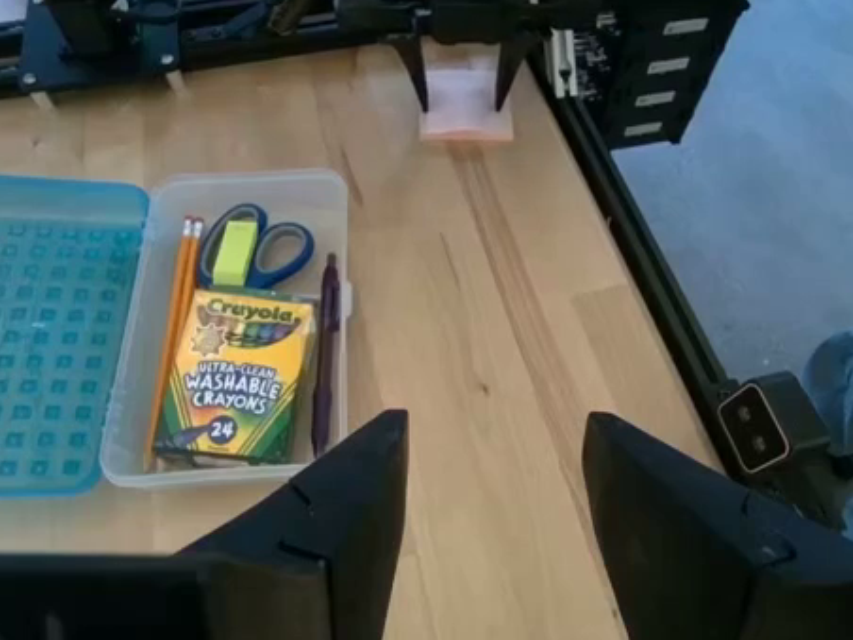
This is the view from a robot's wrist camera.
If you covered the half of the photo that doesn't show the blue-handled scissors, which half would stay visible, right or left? left
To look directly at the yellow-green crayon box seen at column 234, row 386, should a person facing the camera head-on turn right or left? right
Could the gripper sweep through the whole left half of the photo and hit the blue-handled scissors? yes
